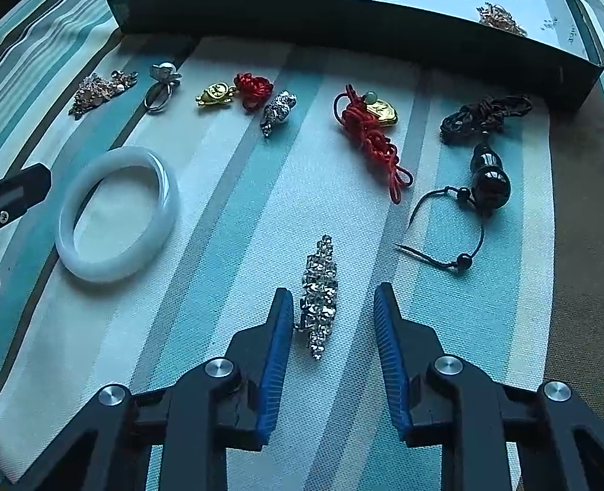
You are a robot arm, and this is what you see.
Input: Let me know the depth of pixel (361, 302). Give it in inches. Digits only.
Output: 5.1
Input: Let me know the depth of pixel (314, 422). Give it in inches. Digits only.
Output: 4.5
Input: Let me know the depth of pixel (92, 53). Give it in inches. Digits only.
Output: 8.9
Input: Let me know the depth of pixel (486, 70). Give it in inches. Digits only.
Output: 6.4
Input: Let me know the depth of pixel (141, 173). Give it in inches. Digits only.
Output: 6.5
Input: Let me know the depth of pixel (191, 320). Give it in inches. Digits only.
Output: 5.3
